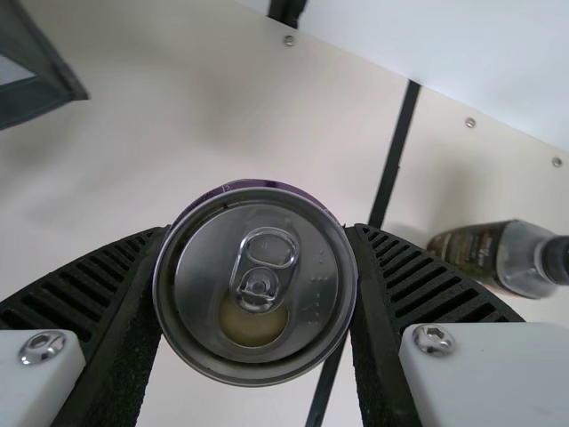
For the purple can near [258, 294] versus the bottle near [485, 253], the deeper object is the bottle.
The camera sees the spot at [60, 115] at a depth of 366 millimetres.
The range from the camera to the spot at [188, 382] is 358 millimetres.
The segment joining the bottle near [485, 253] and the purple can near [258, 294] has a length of 301 millimetres.
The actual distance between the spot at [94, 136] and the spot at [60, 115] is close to 42 millimetres.
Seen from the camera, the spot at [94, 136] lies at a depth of 370 millimetres.
